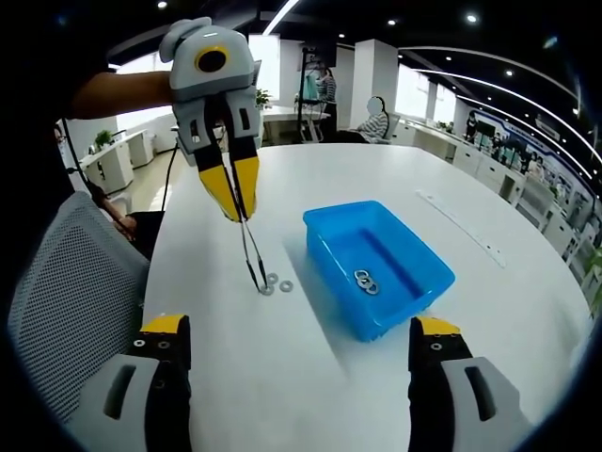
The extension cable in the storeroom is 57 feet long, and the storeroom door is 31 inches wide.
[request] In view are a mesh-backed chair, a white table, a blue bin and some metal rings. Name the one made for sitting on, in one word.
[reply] Chair
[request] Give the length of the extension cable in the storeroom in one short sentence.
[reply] The extension cable is 57 feet long.
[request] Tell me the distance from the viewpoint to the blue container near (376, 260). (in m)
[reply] 0.257 meters
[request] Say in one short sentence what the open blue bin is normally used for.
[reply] It is used for holding and sorting small items.
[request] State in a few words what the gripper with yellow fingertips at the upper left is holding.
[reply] A pair of metal tweezers.
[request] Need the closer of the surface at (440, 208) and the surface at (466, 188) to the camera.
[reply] The surface at (440, 208)
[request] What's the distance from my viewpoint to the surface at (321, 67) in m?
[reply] 1.369 meters
